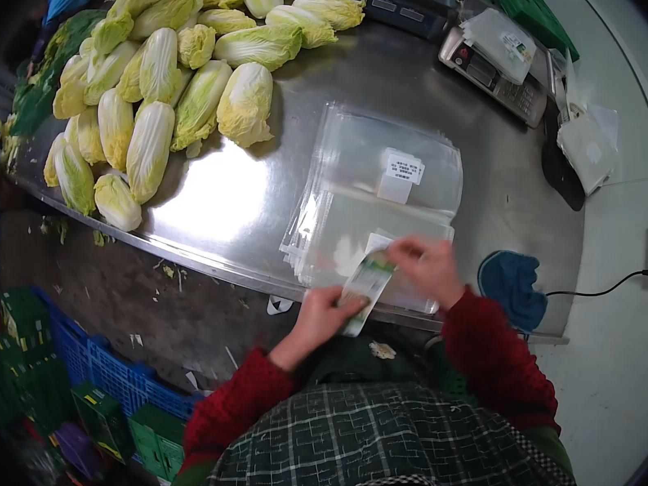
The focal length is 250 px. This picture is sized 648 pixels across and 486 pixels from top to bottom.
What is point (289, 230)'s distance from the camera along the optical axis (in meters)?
0.453

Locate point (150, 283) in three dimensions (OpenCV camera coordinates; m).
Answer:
(-0.987, 0.226, 1.159)

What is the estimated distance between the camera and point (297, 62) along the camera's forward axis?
1.571 feet

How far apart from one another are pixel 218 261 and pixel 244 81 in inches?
13.02

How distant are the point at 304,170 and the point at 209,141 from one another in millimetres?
219

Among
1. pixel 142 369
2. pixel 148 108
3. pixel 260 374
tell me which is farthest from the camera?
pixel 142 369

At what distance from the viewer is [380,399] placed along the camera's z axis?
22.7 centimetres

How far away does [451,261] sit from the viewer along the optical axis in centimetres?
29.3

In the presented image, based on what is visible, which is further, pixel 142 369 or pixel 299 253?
pixel 142 369

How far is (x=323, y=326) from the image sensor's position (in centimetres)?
33.4

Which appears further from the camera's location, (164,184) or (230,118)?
(164,184)

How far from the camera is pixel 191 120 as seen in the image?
1.259 ft

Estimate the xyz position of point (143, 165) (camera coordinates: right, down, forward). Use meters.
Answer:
(-0.333, -0.141, 0.358)

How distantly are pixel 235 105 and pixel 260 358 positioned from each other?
0.396m

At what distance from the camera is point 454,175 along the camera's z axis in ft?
1.412

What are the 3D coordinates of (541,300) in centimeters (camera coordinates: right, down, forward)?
(55.4, 14.8, 45.0)

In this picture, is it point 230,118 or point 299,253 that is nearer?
point 230,118

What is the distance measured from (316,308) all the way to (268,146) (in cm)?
31.7

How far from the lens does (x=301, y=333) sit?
1.085 ft

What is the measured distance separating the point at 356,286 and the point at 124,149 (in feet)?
1.794

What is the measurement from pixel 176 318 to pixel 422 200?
1342 mm

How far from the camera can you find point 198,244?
446 millimetres

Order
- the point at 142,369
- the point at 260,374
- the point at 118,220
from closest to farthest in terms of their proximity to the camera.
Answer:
the point at 260,374, the point at 118,220, the point at 142,369
